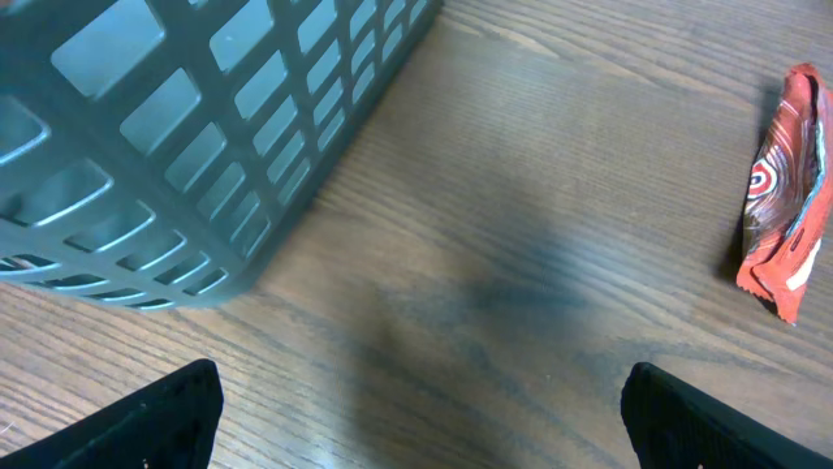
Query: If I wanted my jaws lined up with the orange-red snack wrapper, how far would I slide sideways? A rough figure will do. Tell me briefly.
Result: It comes to 22 cm to the right.
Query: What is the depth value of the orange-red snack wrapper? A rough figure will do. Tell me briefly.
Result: 24 cm.
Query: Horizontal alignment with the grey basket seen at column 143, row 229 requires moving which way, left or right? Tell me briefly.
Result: Left, that's it.
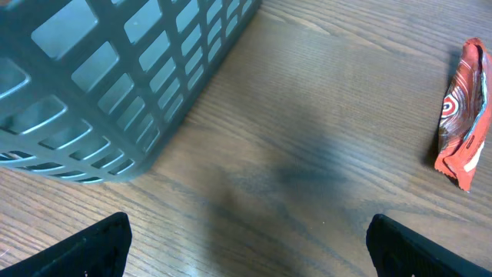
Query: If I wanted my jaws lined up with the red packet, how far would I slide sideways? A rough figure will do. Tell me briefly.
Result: It comes to 21 cm to the right.
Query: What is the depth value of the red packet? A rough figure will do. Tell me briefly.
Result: 24 cm.
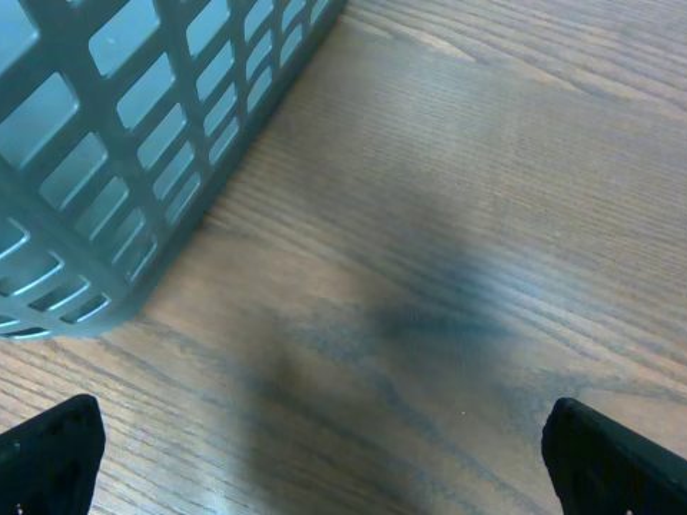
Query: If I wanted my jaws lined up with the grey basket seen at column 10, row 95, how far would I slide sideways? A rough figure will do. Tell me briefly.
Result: It comes to 7 cm to the left.
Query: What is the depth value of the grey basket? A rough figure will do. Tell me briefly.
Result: 10 cm.
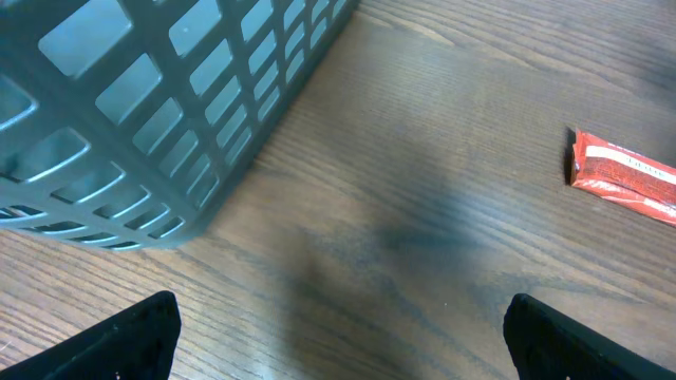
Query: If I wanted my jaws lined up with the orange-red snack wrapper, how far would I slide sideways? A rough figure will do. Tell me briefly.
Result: It comes to 20 cm to the right.
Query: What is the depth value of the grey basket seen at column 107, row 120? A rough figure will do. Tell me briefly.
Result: 11 cm.
